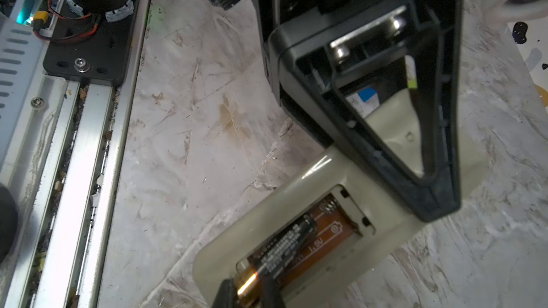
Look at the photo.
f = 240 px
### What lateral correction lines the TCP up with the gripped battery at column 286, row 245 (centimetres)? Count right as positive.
+1.7

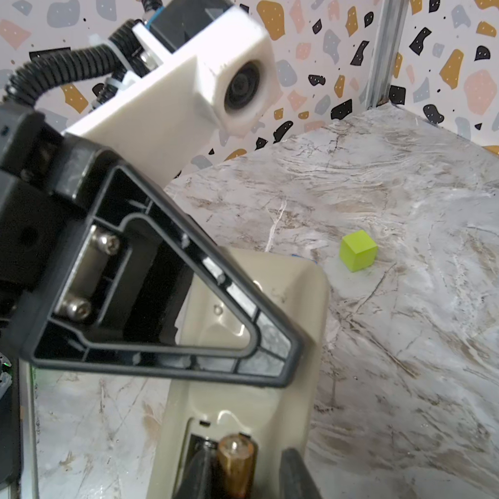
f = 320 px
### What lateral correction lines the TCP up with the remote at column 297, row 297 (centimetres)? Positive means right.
+1.8

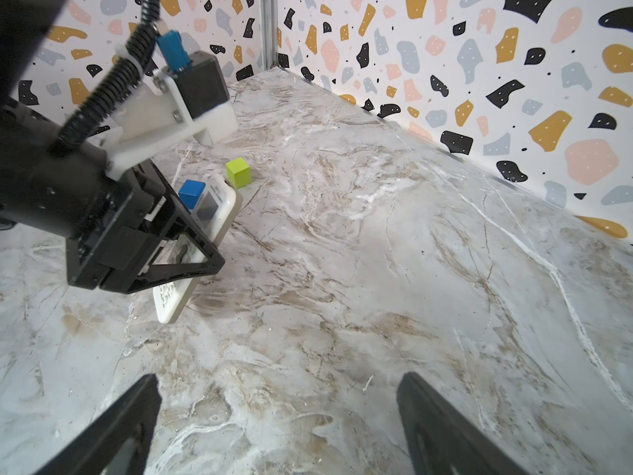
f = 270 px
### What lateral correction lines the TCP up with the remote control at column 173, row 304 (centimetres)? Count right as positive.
-9.1

